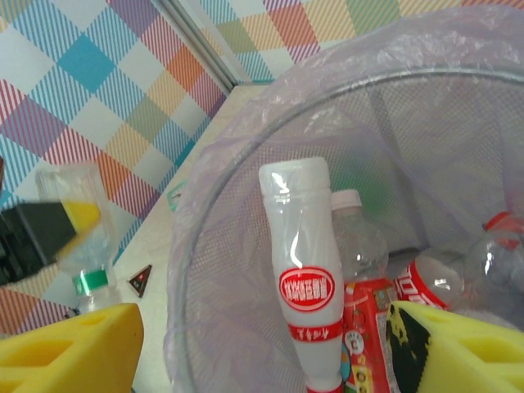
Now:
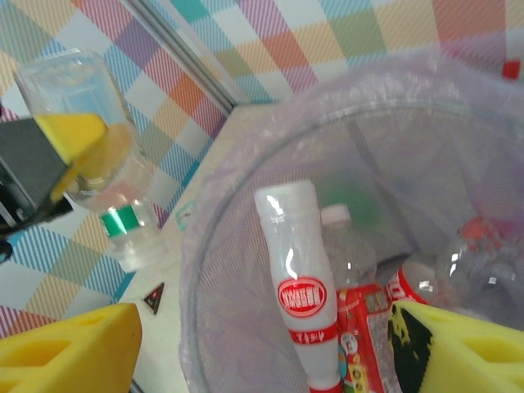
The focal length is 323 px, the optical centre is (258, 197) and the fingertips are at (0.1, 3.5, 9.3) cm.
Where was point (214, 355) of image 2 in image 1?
[204, 351]
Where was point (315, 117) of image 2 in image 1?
[335, 84]
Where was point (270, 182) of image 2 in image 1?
[277, 158]
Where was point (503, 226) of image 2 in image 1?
out of view
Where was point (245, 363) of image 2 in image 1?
[238, 361]
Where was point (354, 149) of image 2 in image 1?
[374, 124]
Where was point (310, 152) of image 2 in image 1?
[326, 125]
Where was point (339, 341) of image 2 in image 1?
[343, 340]
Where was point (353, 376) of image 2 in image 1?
[357, 378]
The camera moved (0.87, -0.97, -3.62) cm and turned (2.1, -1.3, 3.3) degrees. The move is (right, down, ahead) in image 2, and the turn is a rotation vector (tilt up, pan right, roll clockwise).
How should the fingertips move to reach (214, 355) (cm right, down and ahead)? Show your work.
Match in image 1: (204, 351)
Lens distortion: small
With the camera's turn undone = (204, 351) rotated by (-2.1, 1.3, -3.3) degrees = (220, 368)
Disparity in y = 368 − 355 = 13 px
Pixels from centre = 368 − 197 = 171 px
Depth = (focal length × move down − pixels from centre × move ahead) ÷ disparity = (323 × (-0.97) − 171 × (-3.62)) ÷ 13 = (-313.31 − (-619.02)) ÷ 13 = 305.71 ÷ 13 = 23.5 cm
Right of the camera = (x − centre x) × depth ÷ focal length = (214 − 258) × 23.5 ÷ 323 = -3.2 cm
Down from the camera = (y − centre y) × depth ÷ focal length = (355 − 197) × 23.5 ÷ 323 = 11.5 cm
Offset = (right, down, depth) − fingertips = (-3.2, 11.5, 23.5) − (0.1, 3.5, 9.3) = (-3.3, 8.0, 14.2) cm
Would closing now pinch that exact spot? no
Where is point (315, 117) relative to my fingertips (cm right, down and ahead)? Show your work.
Match in image 1: (335, 84)
Lens distortion: small
With the camera's turn undone = (335, 84) rotated by (-2.1, 1.3, -3.3) degrees = (336, 92)
Disparity in y = 92 − 117 = -25 px
Pixels from centre = 92 − 197 = -105 px
Depth = (focal length × move down − pixels from centre × move ahead) ÷ disparity = (323 × (-0.97) − (-105) × (-3.62)) ÷ (-25) = (-313.31 − 380.1) ÷ (-25) = -693.41 ÷ (-25) = 27.7 cm
Right of the camera = (x − centre x) × depth ÷ focal length = (315 − 258) × 27.7 ÷ 323 = 4.9 cm
Down from the camera = (y − centre y) × depth ÷ focal length = (117 − 197) × 27.7 ÷ 323 = -6.9 cm
Offset = (right, down, depth) − fingertips = (4.9, -6.9, 27.7) − (0.1, 3.5, 9.3) = (4.8, -10.4, 18.4) cm
Would closing now pinch that exact spot? no
